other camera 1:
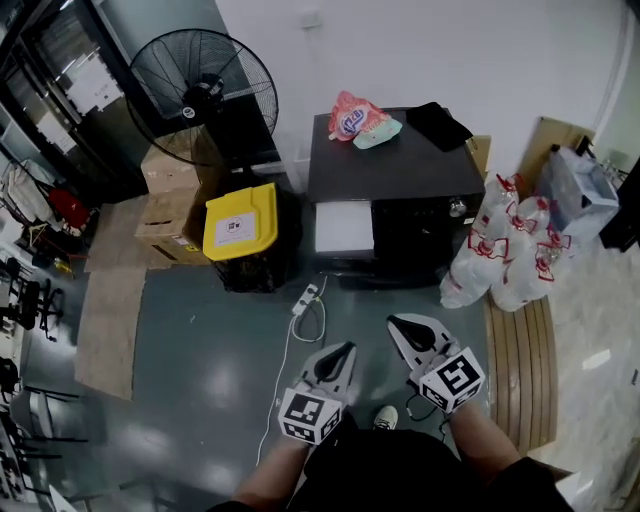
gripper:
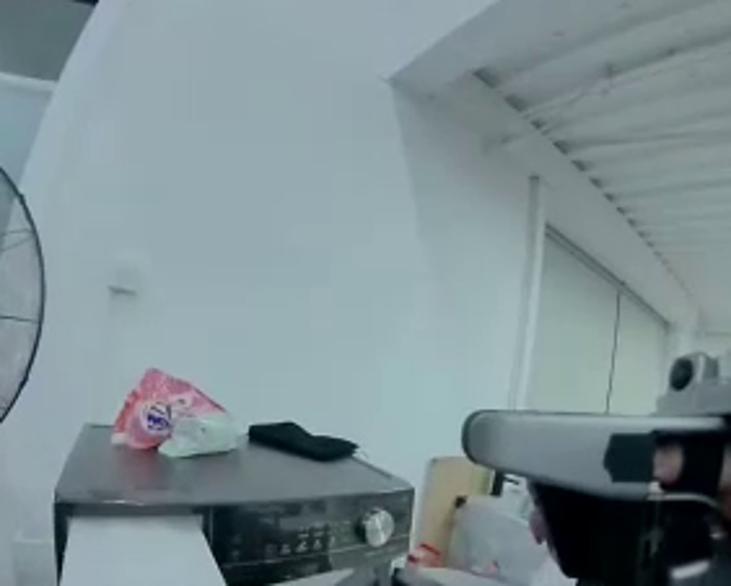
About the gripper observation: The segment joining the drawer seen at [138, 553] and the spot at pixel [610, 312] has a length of 12.6 feet.
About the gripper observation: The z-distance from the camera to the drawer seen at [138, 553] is 1.2 feet.
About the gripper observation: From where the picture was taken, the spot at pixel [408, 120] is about 5.9 feet away.
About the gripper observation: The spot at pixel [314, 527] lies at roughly 1.8 feet from the camera.
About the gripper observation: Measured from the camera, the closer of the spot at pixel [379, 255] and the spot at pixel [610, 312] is the spot at pixel [379, 255].
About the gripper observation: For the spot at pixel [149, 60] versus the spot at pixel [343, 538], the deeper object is the spot at pixel [149, 60].
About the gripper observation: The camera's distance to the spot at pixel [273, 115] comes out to 4.7 feet.
